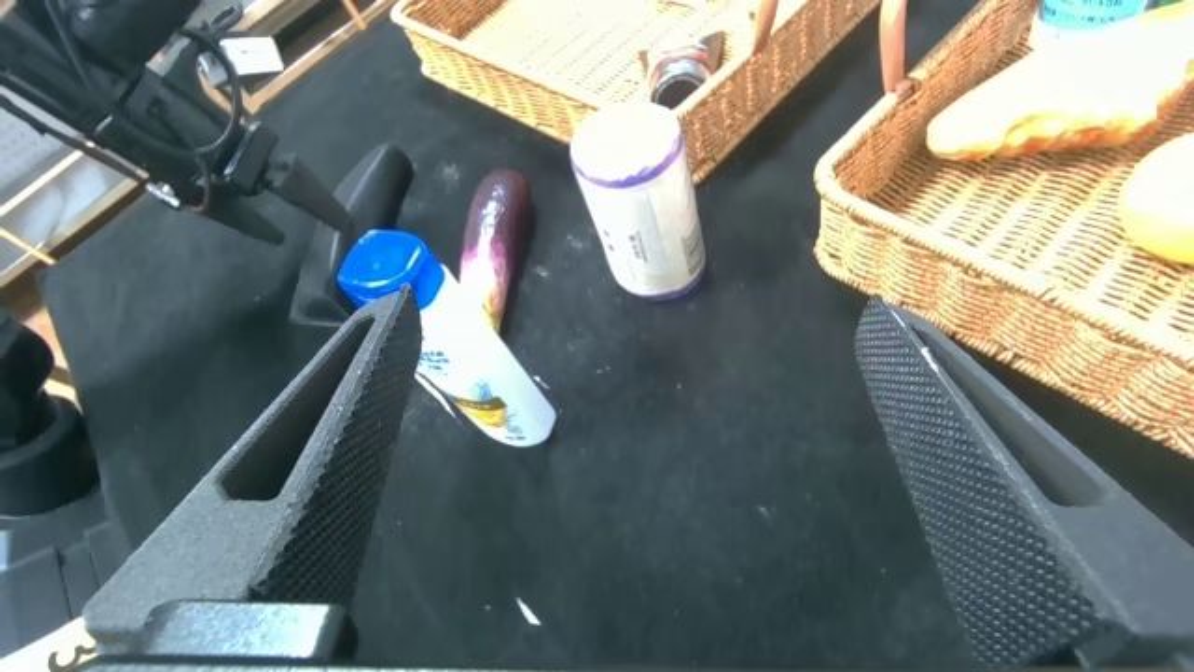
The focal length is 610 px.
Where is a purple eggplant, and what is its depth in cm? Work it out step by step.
Position in the image: (499, 213)
Edges: (466, 240), (524, 255)
Size in pixels = sqrt((524 - 466)^2 + (255 - 240)^2) = 60 px
Actual size ≈ 4.5 cm
Depth = focal length * actual size / size in pixels = 610 * 4.5 / 60 = 45.8 cm
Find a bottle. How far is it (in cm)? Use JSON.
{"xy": [471, 366], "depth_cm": 30.6}
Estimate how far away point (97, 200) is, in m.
2.29
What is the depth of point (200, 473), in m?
0.45
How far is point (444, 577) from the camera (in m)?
0.35
